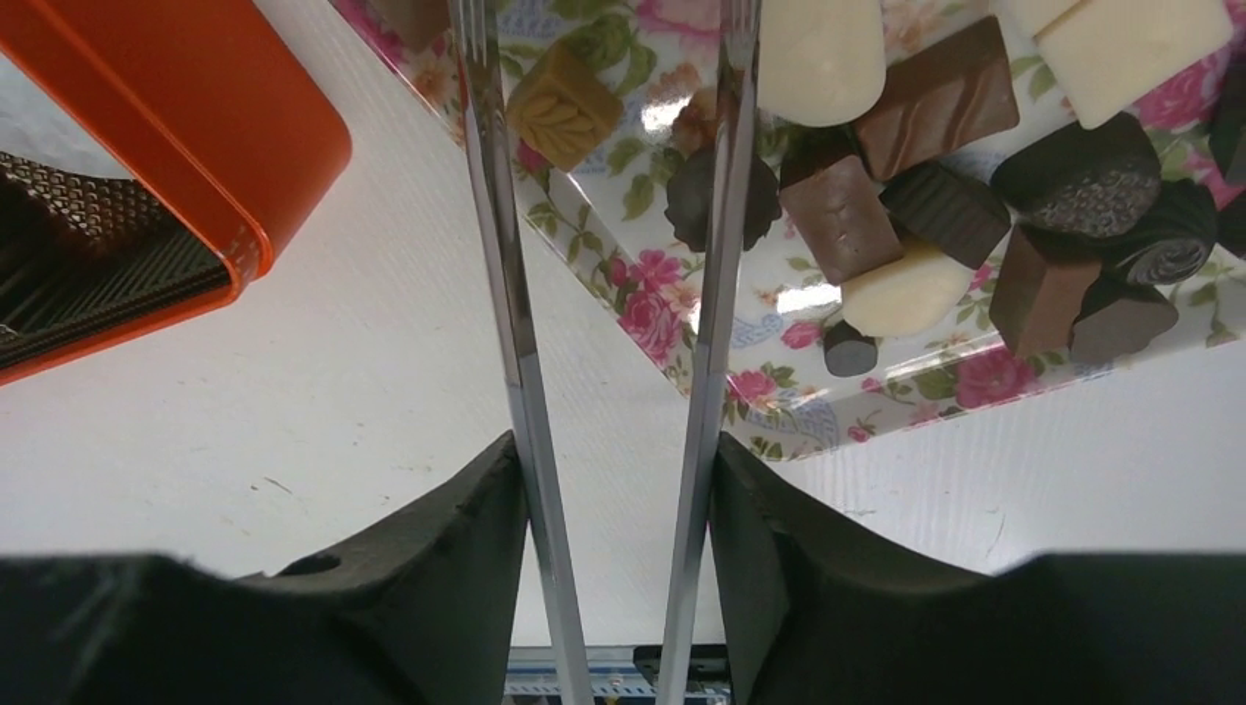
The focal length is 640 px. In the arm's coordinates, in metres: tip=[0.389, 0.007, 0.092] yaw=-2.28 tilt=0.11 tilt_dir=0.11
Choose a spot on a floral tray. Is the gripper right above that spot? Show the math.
Floral tray: pixel (632, 279)
Where the gripper would land: (638, 255)
Gap right in the picture ≈ -0.001 m
Gap up in the picture ≈ -0.006 m
Picture right, in the arm's axes = (cos(yaw), sin(yaw)) = (cos(-2.28), sin(-2.28)) = (-0.651, -0.759)
Picture up, in the arm's axes = (-sin(yaw), cos(yaw)) = (0.759, -0.651)
Move = gap right × picture right + gap up × picture up = -0.001 × (-0.651, -0.759) + (-0.006) × (0.759, -0.651) = (-0.004, 0.005) m
Target = tip + move = (0.389, 0.007) + (-0.004, 0.005) = (0.385, 0.012) m
Distance to move = √((-0.004)² + 0.005²) = 0.006 m
Lined up (within 0.02 m)? 0.006 < 0.02, so yes
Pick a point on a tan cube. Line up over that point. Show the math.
Tan cube: pixel (563, 103)
Where the gripper would land: (638, 255)
Gap right in the picture ≈ -0.017 m
Gap up in the picture ≈ 0.055 m
Picture right, in the arm's axes = (cos(yaw), sin(yaw)) = (cos(-2.28), sin(-2.28)) = (-0.651, -0.759)
Picture up, in the arm's axes = (-sin(yaw), cos(yaw)) = (0.759, -0.651)
Move = gap right × picture right + gap up × picture up = -0.017 × (-0.651, -0.759) + 0.055 × (0.759, -0.651) = (0.053, -0.023) m
Target = tip + move = (0.389, 0.007) + (0.053, -0.023) = (0.442, -0.016) m
Distance to move = √(0.053² + (-0.023)²) = 0.058 m
Lined up to begin with (within 0.02 m)? 0.058 ≥ 0.02, so no
